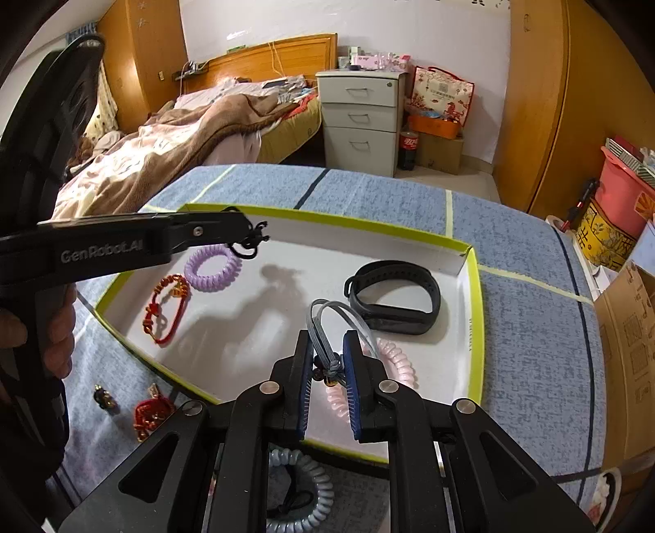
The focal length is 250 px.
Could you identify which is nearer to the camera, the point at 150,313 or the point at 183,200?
the point at 150,313

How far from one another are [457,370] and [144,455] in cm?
15.9

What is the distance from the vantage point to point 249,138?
76.5cm

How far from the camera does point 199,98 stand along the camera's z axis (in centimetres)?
130.7

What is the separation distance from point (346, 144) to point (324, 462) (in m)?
1.328

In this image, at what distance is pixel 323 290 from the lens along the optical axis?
0.182 m

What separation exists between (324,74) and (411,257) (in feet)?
3.863

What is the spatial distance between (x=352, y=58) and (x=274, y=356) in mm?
1601

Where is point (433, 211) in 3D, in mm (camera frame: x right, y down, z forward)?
(110, -65, 235)

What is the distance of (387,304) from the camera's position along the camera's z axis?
0.561ft

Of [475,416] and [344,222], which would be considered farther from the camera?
[344,222]

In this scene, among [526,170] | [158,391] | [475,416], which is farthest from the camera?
[526,170]

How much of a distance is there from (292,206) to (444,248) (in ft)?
0.517

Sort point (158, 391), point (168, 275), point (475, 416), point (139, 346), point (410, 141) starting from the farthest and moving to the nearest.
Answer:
point (410, 141)
point (168, 275)
point (139, 346)
point (158, 391)
point (475, 416)

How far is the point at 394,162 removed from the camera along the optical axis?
121.7 cm

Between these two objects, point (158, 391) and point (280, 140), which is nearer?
point (158, 391)

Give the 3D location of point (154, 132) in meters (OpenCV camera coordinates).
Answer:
(-0.987, -0.822, 1.026)

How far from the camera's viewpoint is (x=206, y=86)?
1.461 metres

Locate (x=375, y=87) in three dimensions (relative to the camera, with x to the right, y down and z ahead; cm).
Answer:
(22.3, -84.1, 88.4)

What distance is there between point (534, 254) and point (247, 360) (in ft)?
0.901

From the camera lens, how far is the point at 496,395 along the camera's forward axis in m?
0.120

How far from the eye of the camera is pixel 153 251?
0.076 meters

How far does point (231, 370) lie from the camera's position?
0.478 ft
